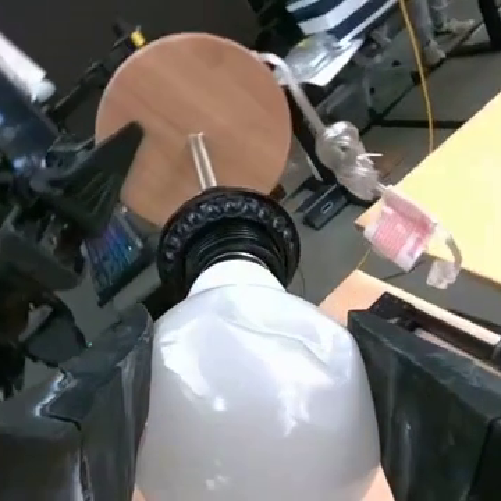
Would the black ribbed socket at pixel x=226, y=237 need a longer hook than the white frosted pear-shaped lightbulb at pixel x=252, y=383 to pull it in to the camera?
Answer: yes
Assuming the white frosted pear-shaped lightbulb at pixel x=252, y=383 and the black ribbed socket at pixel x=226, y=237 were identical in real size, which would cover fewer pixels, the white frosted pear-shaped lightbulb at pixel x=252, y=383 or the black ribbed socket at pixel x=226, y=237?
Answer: the black ribbed socket
